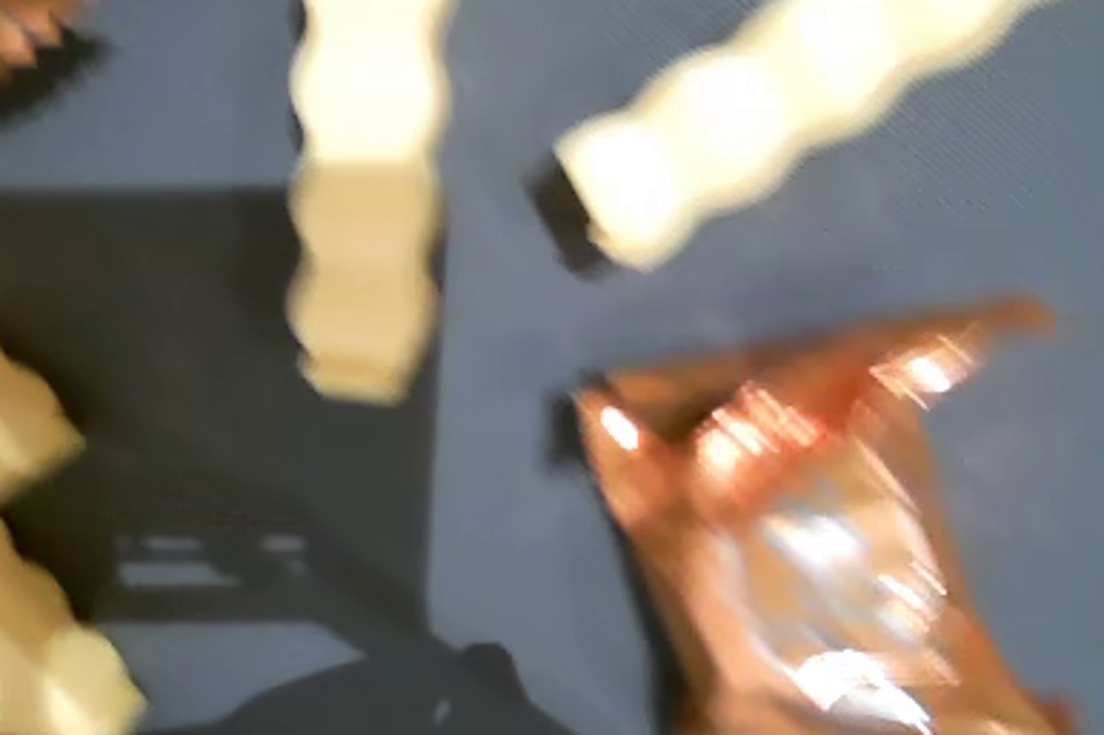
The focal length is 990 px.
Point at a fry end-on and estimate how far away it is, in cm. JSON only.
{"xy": [370, 44], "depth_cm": 10.1}
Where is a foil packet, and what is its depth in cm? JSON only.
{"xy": [822, 541], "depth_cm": 10.2}
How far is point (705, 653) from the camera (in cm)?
10.8
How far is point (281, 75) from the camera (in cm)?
10.9
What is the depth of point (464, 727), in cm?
13.4
